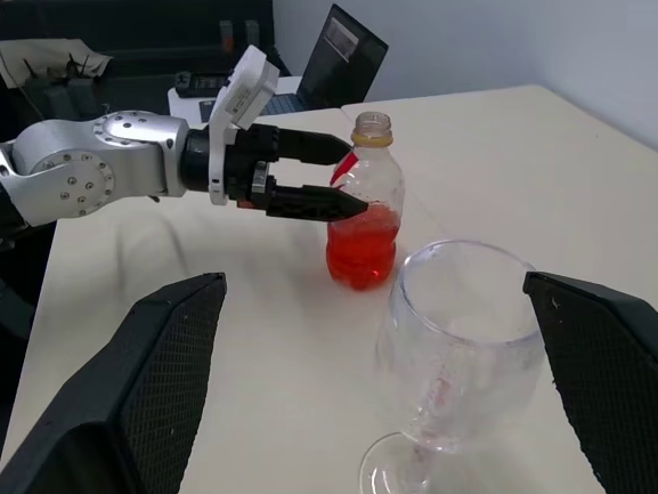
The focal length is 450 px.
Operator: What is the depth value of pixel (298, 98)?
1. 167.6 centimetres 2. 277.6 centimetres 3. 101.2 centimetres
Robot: 3
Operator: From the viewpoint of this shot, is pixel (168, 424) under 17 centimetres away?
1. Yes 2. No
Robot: 1
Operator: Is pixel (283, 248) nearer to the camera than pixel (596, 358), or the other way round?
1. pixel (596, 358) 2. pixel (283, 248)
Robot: 1
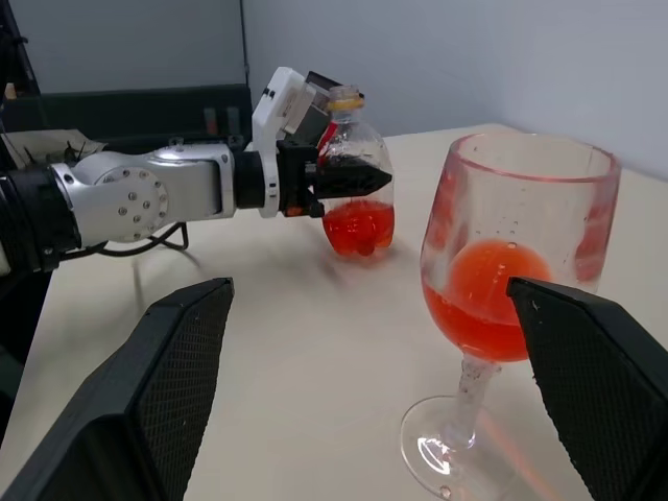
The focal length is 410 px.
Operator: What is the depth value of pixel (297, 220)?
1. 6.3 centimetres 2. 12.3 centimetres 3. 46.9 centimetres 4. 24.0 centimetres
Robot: 3
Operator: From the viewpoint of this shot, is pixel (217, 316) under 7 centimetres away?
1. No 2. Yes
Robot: 1
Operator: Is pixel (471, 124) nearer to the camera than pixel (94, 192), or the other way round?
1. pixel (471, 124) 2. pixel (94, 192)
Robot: 2
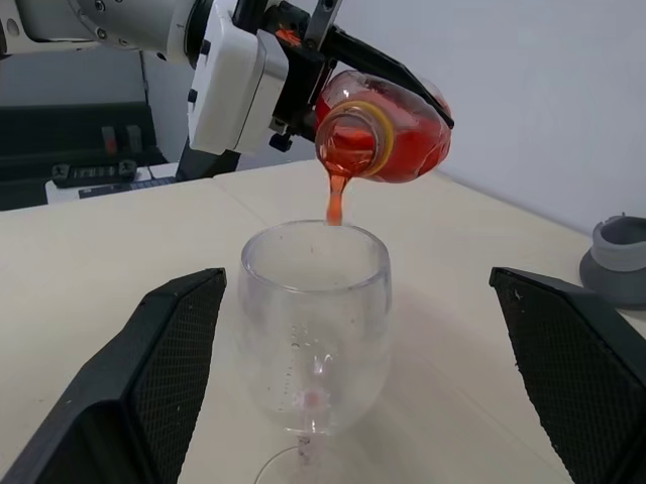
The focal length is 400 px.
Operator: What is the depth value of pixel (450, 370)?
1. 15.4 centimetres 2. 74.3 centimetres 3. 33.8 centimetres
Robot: 3
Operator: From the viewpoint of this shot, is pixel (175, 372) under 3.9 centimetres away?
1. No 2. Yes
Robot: 1
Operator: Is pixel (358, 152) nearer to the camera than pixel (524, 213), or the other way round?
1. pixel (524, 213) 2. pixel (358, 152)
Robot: 2
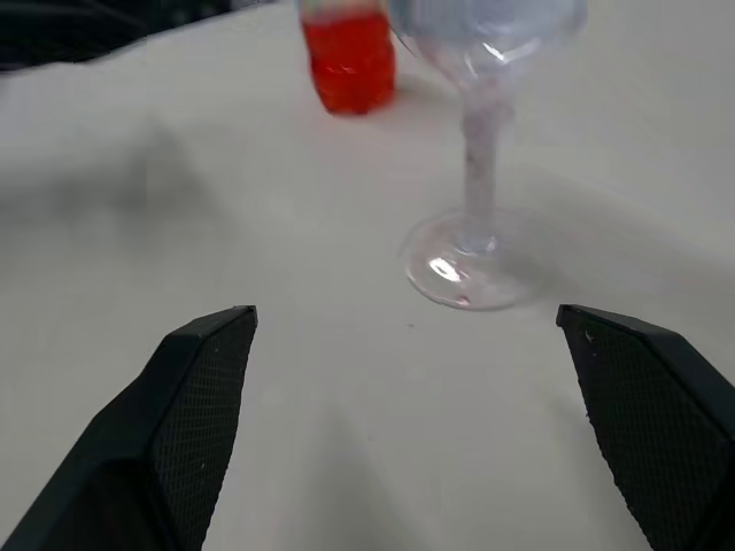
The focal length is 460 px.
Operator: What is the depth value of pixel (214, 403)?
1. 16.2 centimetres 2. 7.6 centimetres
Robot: 2
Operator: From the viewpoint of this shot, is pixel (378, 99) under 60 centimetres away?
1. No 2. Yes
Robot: 2
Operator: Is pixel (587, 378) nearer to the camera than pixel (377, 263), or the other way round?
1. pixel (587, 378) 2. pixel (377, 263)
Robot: 1
